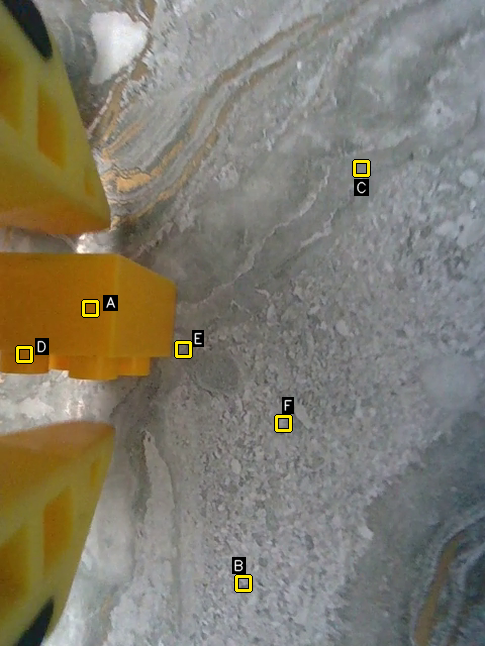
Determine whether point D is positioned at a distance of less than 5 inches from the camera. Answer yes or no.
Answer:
yes
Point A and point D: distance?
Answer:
0.8 inches
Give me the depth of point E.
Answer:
4.0 inches
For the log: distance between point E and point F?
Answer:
1.2 inches
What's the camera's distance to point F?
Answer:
3.7 inches
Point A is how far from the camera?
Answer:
2.8 inches
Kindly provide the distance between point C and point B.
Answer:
4.1 inches
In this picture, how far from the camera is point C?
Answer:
3.8 inches
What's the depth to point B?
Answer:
3.7 inches
